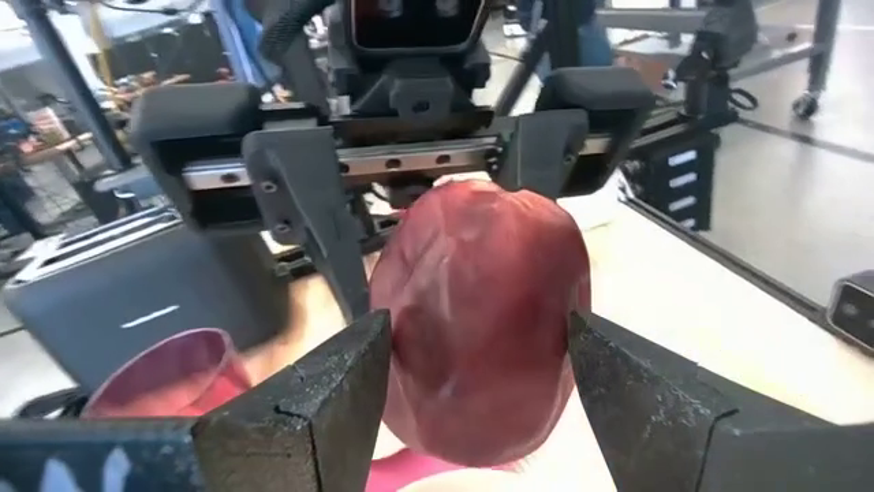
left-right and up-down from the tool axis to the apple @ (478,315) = Left 0.1 centimetres, up 0.5 centimetres.
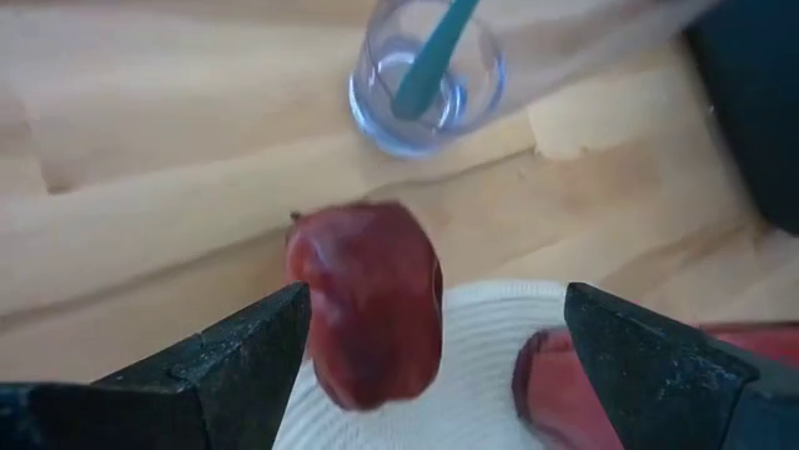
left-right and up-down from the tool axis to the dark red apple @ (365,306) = Left 2.3 centimetres, down 1.8 centimetres.
